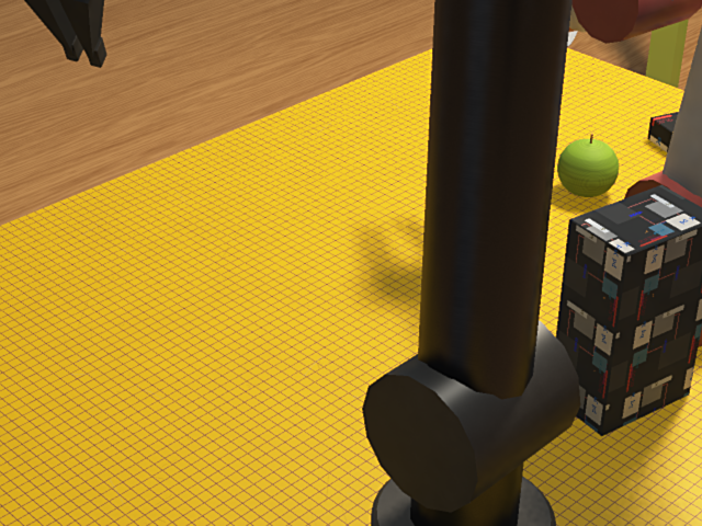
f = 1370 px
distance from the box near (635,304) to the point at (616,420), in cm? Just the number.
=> 10.9
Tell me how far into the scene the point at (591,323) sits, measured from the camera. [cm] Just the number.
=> 103.3
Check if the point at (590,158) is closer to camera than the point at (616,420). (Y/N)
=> N
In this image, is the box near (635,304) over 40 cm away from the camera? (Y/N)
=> Y
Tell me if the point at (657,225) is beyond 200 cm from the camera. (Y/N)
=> N
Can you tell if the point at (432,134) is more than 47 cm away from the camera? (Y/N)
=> Y
